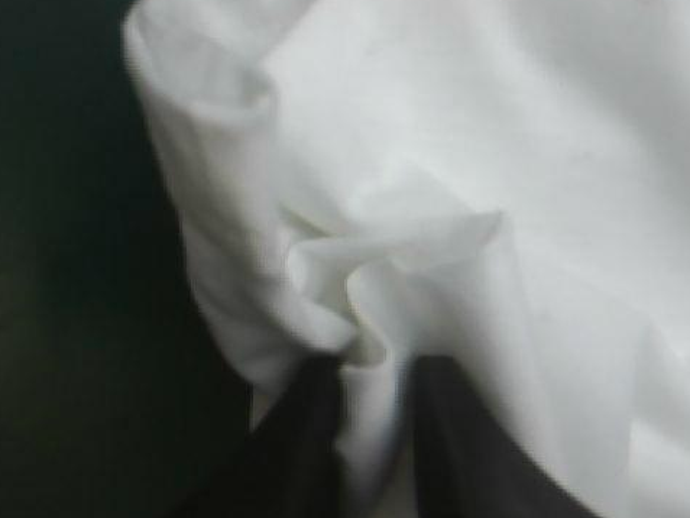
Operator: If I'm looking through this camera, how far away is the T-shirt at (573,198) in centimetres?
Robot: 13.4 cm
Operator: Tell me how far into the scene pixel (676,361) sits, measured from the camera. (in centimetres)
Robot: 13.8 cm
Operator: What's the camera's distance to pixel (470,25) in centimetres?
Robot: 12.3 cm
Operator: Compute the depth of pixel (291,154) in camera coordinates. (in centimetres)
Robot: 11.5 cm
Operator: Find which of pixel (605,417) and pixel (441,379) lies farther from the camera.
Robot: pixel (605,417)
